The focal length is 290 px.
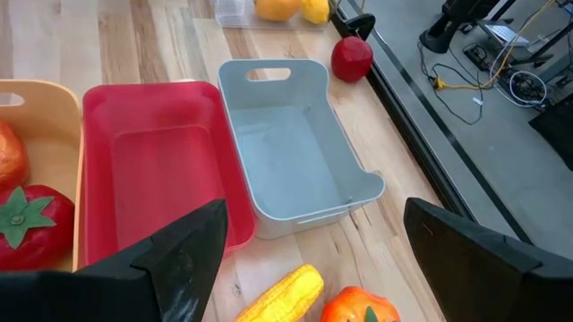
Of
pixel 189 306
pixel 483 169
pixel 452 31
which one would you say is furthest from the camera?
pixel 452 31

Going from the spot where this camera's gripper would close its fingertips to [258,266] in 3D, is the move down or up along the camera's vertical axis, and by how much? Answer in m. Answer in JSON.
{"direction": "down", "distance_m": 0.085}

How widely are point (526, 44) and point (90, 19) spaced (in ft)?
10.120

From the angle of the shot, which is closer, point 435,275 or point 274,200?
point 435,275

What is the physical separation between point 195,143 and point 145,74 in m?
0.126

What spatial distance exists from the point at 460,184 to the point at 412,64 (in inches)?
39.81

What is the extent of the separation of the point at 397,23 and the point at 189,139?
260.0cm

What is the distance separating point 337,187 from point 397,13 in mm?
2709

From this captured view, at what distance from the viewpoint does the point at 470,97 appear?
2.127 meters

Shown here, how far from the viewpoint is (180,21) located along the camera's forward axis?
45.0 cm

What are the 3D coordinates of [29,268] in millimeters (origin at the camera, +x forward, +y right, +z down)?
(209, -189, 76)

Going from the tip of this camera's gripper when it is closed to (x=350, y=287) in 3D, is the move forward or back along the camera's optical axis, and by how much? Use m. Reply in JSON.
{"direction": "forward", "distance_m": 0.161}

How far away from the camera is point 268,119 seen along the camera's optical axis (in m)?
0.393

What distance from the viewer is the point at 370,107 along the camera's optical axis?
1.532 ft

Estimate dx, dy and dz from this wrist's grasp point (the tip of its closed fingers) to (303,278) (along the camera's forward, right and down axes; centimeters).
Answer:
(15.6, 0.2, 8.7)

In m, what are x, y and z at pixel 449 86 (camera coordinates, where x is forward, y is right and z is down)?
(2.139, 1.180, -0.570)

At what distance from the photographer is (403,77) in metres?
2.051

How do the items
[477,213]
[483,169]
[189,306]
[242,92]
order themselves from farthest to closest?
[483,169]
[477,213]
[242,92]
[189,306]

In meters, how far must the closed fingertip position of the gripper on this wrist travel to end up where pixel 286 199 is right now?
0.231

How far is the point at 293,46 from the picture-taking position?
0.494 m

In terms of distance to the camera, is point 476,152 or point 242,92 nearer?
point 242,92

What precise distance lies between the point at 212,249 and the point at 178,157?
26.5 centimetres

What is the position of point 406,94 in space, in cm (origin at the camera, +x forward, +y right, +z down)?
(195.1, 78.4, -46.4)

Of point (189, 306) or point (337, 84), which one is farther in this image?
point (337, 84)

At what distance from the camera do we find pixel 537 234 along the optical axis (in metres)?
1.589

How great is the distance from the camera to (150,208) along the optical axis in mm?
292

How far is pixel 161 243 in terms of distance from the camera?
6.9cm
